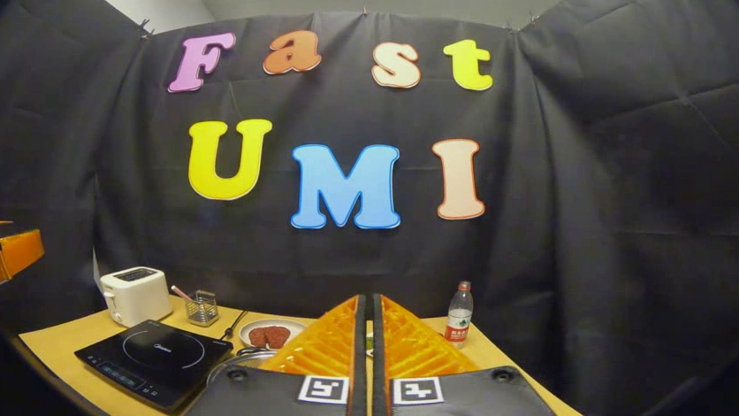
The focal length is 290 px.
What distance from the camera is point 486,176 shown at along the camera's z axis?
912 millimetres

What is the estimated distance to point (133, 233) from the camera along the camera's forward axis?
864 mm

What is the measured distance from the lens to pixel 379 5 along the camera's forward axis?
1697 mm

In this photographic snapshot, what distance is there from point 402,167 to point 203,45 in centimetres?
104.3

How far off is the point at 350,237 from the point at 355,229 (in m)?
0.034

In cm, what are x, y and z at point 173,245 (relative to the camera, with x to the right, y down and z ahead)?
(-74.0, 18.4, 89.3)

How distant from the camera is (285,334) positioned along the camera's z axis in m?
0.707

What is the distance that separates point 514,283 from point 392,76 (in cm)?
94.3

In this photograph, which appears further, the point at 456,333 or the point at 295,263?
the point at 295,263

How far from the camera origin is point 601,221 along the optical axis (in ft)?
2.009

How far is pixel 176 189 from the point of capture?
88.9 cm

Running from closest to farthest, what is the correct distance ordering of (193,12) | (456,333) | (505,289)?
1. (456,333)
2. (505,289)
3. (193,12)

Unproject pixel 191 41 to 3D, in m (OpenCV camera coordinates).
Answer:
(-0.816, -0.817, 0.880)

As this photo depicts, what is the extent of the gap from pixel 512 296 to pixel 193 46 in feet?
5.644

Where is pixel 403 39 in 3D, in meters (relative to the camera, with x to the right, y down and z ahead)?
(0.134, -0.742, 0.928)

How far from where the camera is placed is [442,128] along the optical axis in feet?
3.003

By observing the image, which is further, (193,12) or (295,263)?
(193,12)

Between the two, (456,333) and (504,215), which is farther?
(504,215)

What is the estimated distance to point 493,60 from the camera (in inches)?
36.61

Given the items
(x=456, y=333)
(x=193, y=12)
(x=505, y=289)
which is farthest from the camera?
(x=193, y=12)

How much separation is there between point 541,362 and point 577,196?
2.258ft

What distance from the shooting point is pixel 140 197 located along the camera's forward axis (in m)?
0.874

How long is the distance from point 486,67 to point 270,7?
235.2 centimetres
